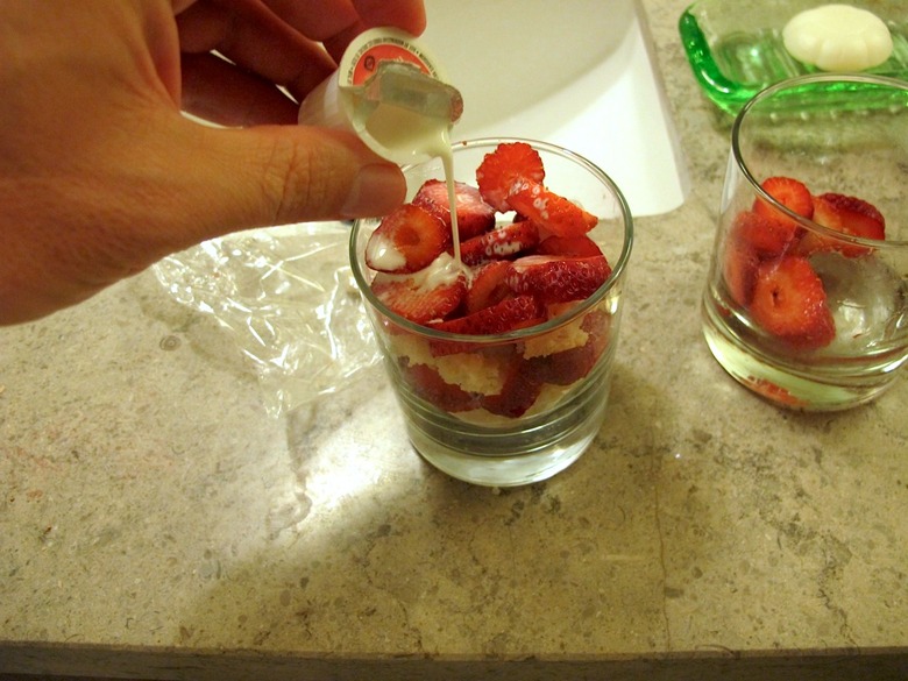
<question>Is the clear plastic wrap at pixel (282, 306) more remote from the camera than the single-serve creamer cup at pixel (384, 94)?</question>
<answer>Yes</answer>
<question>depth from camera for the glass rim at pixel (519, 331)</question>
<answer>Approximately 31.5 cm</answer>
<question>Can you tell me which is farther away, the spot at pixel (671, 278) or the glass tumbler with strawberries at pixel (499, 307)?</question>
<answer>The spot at pixel (671, 278)</answer>
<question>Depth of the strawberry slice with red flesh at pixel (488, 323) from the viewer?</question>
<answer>Approximately 32.9 cm</answer>
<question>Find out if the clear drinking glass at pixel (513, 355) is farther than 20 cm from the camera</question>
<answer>Yes</answer>
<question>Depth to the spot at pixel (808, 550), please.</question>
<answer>Approximately 35.9 cm</answer>
